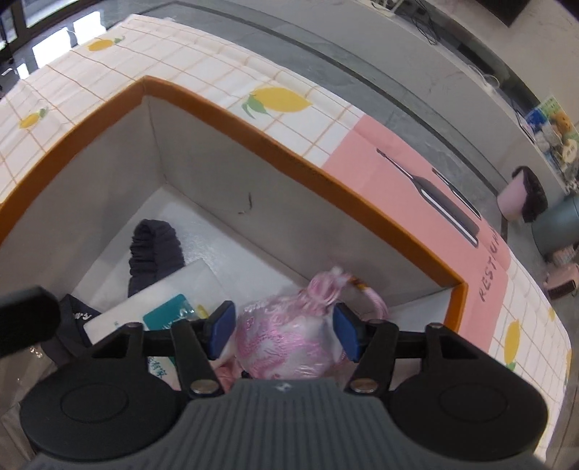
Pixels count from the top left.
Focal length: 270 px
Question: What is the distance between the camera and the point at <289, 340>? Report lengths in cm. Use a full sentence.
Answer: The camera sees the point at <289, 340> at a depth of 11.2 centimetres.

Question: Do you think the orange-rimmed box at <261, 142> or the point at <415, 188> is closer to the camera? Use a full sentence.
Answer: Of the orange-rimmed box at <261, 142> and the point at <415, 188>, nearest the camera position is the orange-rimmed box.

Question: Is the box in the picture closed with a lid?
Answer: No, it's open.

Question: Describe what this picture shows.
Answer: A black gripper reaches into an open white box with a brown rim, holding a few small items including a pink plastic bag, on a table with a fruit-patterned checked cloth.

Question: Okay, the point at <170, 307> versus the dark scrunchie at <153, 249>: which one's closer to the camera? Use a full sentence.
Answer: Comparing how far the point at <170, 307> and the dark scrunchie at <153, 249> are from the camera, the nearer is the point at <170, 307>.

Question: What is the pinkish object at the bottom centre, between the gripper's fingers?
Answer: A tied pink translucent plastic bag

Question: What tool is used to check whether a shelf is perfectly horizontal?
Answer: A spirit level

